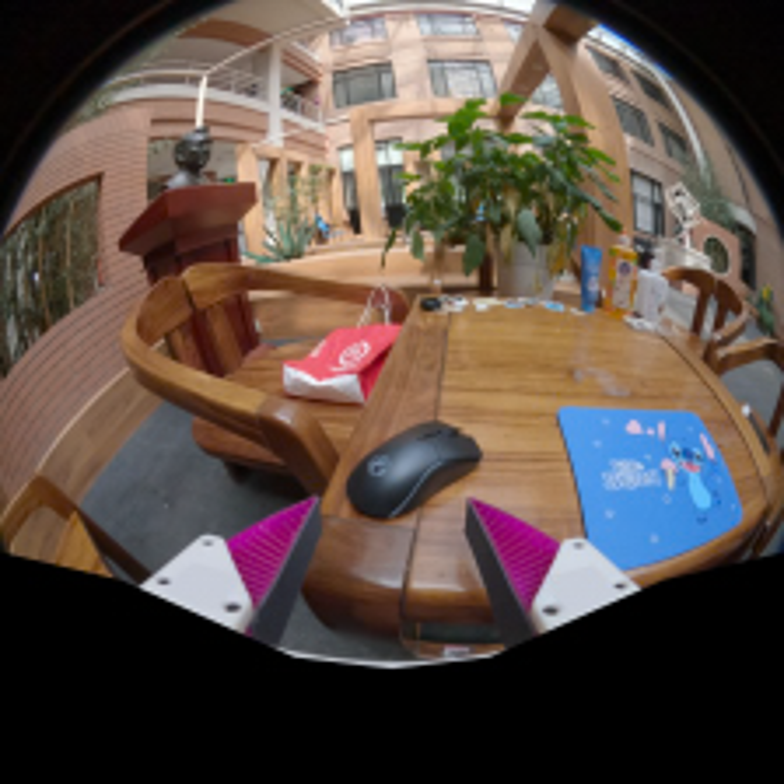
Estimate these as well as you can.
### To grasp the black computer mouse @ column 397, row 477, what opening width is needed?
about 0.054 m

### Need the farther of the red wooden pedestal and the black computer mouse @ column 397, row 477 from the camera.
the red wooden pedestal

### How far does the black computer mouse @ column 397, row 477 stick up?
about 0.034 m

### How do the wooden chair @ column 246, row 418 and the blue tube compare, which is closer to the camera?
the wooden chair

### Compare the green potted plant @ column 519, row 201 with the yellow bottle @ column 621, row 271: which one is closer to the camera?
the yellow bottle

